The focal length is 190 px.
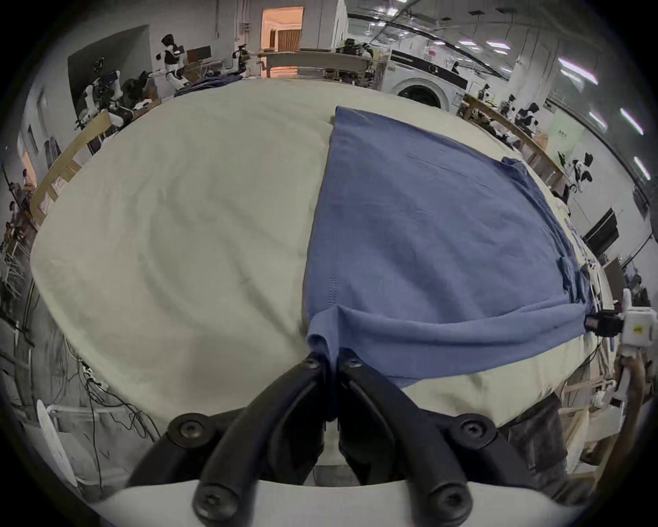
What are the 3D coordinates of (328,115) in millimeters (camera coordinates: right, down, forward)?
(-2, -275, 296)

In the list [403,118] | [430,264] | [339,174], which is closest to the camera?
[430,264]

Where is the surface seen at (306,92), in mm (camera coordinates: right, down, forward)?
(-63, -481, 408)

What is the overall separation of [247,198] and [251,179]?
26mm

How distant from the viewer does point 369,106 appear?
38.5 centimetres

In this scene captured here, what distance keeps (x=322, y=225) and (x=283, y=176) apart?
70 millimetres

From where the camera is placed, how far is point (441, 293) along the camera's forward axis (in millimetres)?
168

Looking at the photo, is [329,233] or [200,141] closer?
[329,233]

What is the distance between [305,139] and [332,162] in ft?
0.215

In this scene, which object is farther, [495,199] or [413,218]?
[495,199]

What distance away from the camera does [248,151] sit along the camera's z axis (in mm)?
202

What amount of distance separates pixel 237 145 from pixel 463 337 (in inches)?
13.38

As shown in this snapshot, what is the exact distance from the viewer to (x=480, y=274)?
0.599 ft

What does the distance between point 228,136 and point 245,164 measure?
0.098m

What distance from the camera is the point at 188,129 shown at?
9.48 inches

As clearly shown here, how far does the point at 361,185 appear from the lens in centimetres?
20.9

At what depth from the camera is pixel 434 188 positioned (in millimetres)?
227

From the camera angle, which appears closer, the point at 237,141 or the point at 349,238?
the point at 349,238

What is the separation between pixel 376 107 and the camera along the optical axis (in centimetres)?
39.5

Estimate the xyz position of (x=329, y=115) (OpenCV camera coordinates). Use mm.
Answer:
(0, -276, 296)

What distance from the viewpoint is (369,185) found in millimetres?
211

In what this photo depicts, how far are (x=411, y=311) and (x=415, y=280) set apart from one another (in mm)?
30

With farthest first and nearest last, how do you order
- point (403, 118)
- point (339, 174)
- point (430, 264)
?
1. point (403, 118)
2. point (339, 174)
3. point (430, 264)
